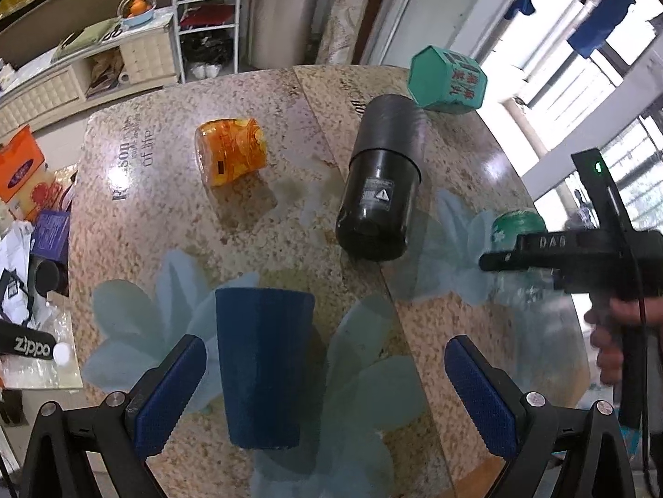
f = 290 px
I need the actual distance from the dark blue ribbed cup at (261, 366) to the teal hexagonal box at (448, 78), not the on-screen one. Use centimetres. 40.1 cm
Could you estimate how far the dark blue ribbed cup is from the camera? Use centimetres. 16.8 cm
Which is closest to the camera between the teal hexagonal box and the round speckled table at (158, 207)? the round speckled table
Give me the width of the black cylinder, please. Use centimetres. 6.6 cm
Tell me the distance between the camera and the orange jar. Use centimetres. 22.7 cm
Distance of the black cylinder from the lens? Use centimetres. 22.9 cm
